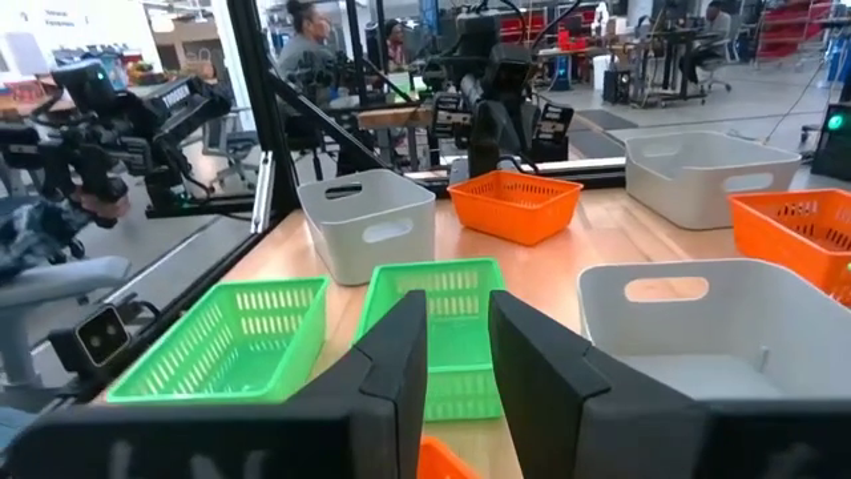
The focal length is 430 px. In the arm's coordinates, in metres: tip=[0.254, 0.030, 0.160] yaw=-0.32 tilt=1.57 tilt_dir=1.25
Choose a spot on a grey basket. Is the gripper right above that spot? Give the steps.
Grey basket: at (749, 343)
Going straight down, the gripper lands: below the picture
Gap right in the picture ≈ 0.217 m
Gap up in the picture ≈ 0.174 m
Picture right, in the arm's axes = (cos(yaw), sin(yaw)) = (cos(-0.32), sin(-0.32)) = (0.949, -0.315)
Picture up, in the arm's axes = (-sin(yaw), cos(yaw)) = (0.315, 0.949)
Move = gap right * picture right + gap up * picture up = 0.217 * (0.949, -0.315) + 0.174 * (0.315, 0.949) = (0.261, 0.097) m
Target = tip + move = (0.254, 0.030) + (0.261, 0.097) = (0.515, 0.127) m
Distance to move = sqrt(0.261^2 + 0.097^2) = 0.278 m
Lined up (within 0.02 m)? 0.278 >= 0.02, so no
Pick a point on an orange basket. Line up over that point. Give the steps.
Orange basket: at (515, 206)
Going straight down, the gripper lands: below the picture
Gap right in the picture ≈ 0.092 m
Gap up in the picture ≈ 0.422 m
Picture right, in the arm's axes = (cos(yaw), sin(yaw)) = (cos(-0.32), sin(-0.32)) = (0.949, -0.315)
Picture up, in the arm's axes = (-sin(yaw), cos(yaw)) = (0.315, 0.949)
Move = gap right * picture right + gap up * picture up = 0.092 * (0.949, -0.315) + 0.422 * (0.315, 0.949) = (0.220, 0.371) m
Target = tip + move = (0.254, 0.030) + (0.220, 0.371) = (0.474, 0.401) m
Distance to move = sqrt(0.220^2 + 0.371^2) = 0.431 m
Lined up before the move (within 0.02 m)? 0.431 >= 0.02, so no
